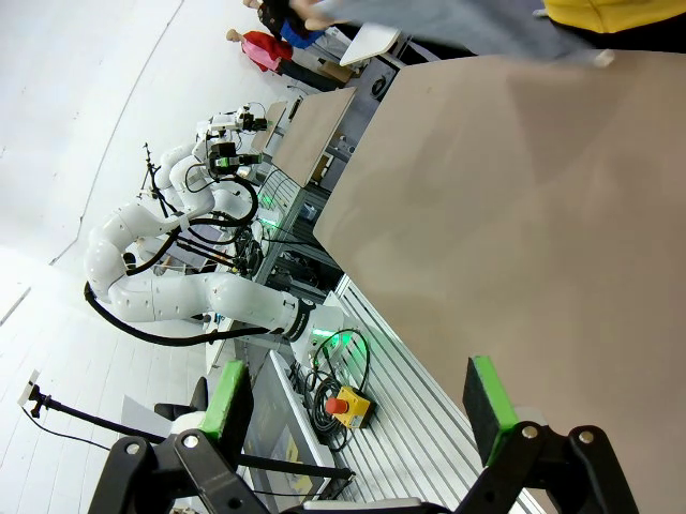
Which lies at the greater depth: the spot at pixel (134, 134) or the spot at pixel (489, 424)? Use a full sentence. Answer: Looking at the spot at pixel (134, 134) and the spot at pixel (489, 424), the one further back is the spot at pixel (134, 134).
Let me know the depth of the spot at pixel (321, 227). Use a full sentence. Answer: In camera coordinates, the spot at pixel (321, 227) has a depth of 115.4 cm.
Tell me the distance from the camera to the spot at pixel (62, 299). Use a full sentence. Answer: The spot at pixel (62, 299) sits 345.1 cm from the camera.
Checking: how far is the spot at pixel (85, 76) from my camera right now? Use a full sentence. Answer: The distance between the lens and the spot at pixel (85, 76) is 363.8 cm.
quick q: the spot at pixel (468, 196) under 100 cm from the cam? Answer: yes
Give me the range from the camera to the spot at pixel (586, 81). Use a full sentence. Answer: From the lens, the spot at pixel (586, 81) is about 47.8 cm away.
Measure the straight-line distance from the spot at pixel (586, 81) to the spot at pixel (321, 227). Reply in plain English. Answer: Straight-line distance, the spot at pixel (586, 81) to the spot at pixel (321, 227): 83.1 cm.
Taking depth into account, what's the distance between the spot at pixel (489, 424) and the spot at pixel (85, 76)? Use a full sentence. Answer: The estimated distance from the spot at pixel (85, 76) to the spot at pixel (489, 424) is 535.2 cm.
